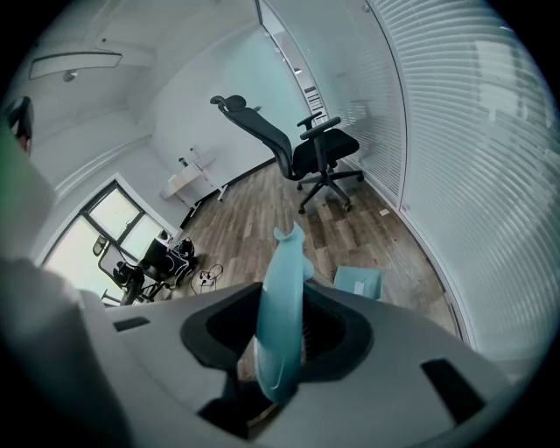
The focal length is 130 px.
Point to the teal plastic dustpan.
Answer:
(283, 262)

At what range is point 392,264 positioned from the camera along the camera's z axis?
1.825 feet

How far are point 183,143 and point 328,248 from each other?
3.320 meters

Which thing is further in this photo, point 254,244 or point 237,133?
point 237,133

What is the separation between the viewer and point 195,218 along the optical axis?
8.873ft

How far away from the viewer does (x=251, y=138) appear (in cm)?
230.3

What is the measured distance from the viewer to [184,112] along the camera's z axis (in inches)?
71.20

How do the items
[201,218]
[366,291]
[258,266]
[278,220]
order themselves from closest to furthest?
[366,291], [258,266], [278,220], [201,218]

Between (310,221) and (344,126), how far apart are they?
0.981 meters

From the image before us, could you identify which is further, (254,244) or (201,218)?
(201,218)

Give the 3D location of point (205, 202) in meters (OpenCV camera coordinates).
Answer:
(-1.939, -0.427, 3.163)

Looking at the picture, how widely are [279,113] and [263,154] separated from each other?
0.851m

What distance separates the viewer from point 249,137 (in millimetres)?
2292

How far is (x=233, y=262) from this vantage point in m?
1.173

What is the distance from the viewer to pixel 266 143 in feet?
2.615

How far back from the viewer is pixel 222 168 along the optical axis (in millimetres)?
2690

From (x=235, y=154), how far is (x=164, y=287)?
106.22 inches

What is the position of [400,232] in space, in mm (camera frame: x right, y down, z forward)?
(742, 83, 636)
